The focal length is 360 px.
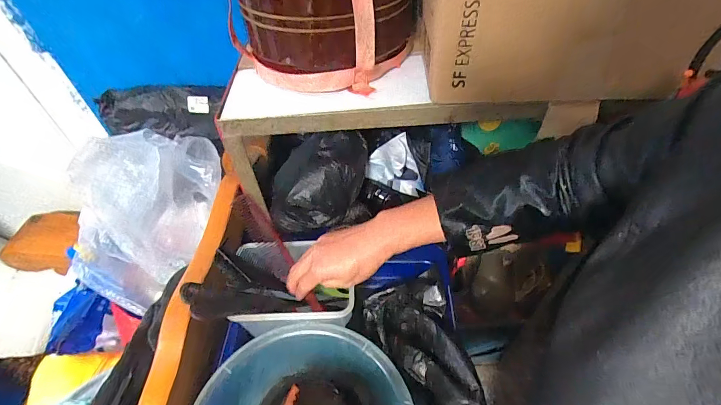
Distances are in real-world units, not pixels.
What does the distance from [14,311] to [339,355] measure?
44.34 inches

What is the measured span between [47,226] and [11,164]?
266mm

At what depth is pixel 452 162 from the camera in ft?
2.06

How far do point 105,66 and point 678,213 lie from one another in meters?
1.00

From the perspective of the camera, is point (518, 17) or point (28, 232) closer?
point (518, 17)

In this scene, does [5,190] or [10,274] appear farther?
[5,190]

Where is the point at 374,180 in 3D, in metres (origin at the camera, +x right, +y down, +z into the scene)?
(0.025, -0.041, 0.656)

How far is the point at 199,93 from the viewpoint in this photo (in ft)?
2.31

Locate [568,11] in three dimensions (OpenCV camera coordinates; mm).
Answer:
(216, -199, 371)

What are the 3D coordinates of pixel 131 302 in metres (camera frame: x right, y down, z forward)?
(-0.415, 0.181, 0.647)

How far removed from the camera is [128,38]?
2.481ft

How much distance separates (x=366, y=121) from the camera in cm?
46.4

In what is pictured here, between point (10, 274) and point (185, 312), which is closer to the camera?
point (185, 312)

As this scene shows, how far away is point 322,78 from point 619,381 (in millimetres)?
430

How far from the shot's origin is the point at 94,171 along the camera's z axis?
555 millimetres

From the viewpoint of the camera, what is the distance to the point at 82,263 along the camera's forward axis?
638 millimetres

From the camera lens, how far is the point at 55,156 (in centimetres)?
105.4

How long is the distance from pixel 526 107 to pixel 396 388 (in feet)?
1.22

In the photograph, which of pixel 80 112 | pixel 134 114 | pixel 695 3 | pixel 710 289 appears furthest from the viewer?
pixel 80 112

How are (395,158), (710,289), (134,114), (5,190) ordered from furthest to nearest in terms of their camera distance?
(5,190) > (134,114) > (395,158) > (710,289)

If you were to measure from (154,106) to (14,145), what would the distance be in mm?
625

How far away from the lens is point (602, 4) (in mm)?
368

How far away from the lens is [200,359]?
0.50m
